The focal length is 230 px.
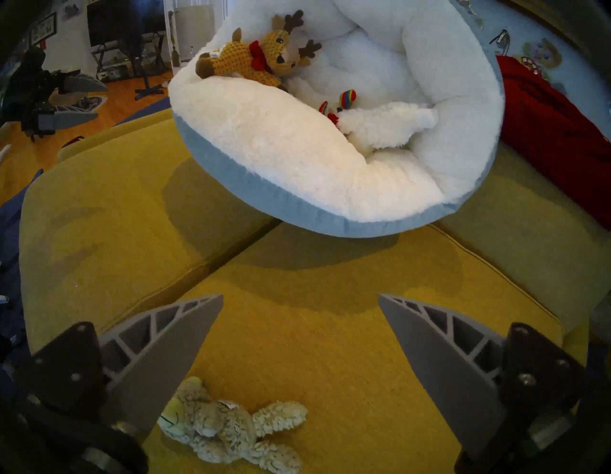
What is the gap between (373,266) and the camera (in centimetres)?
35.5

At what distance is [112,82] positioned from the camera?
304.6cm

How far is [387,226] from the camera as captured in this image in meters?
0.28

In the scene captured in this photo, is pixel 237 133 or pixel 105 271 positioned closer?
pixel 237 133

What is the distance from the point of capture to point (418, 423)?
227mm

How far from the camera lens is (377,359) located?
270mm

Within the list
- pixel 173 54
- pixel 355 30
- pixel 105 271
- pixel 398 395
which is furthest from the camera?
pixel 173 54

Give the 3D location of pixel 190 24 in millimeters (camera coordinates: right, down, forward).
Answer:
(-1446, -2746, 2482)

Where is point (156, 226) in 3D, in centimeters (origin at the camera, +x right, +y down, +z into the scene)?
(-24.9, -1.4, 38.1)

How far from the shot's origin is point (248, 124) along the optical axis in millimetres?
271

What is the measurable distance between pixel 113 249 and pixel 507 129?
704mm

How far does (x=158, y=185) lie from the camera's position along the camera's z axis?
0.44 metres

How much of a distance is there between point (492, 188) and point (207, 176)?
550mm

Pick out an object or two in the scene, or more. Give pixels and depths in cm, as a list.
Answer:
- floppy animal (228, 430): 18.8 cm

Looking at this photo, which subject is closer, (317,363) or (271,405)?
(271,405)

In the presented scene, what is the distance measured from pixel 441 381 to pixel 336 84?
490 mm

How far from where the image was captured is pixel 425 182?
0.28 metres

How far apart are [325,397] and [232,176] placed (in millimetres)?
279
